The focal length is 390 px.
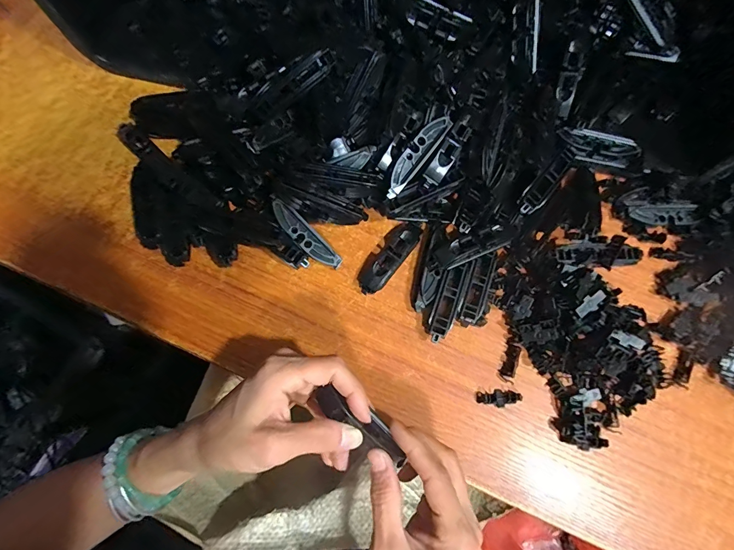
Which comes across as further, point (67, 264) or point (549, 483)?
point (67, 264)

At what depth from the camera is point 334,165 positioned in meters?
0.327

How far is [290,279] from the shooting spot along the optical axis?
1.128 feet

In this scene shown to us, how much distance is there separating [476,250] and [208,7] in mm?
358

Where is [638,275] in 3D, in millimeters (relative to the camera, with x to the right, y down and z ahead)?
(245, 0, 348)

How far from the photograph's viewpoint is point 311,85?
314 millimetres

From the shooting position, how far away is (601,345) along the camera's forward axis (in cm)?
30.4

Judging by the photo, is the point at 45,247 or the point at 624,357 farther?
the point at 45,247

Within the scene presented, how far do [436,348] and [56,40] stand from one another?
0.489 meters

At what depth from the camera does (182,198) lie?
334 millimetres

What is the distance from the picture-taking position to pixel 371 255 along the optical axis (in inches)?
13.76

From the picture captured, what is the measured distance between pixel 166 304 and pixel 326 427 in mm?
190

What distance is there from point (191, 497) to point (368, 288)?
0.837 feet

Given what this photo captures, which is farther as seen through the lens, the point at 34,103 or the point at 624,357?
the point at 34,103

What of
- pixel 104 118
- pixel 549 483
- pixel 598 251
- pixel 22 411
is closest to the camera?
pixel 549 483

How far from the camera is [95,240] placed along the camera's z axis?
0.343 meters

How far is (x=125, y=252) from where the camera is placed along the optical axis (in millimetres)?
341

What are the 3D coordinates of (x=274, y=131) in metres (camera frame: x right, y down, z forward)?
(-0.076, -0.118, 0.318)

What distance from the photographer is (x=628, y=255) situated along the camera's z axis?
33.6 centimetres

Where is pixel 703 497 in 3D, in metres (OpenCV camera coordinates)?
(0.260, 0.172, 0.299)

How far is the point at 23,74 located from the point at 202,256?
27.6 centimetres

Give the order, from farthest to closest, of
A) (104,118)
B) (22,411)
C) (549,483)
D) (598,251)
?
(22,411), (104,118), (598,251), (549,483)

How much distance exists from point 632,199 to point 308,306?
1.024 feet
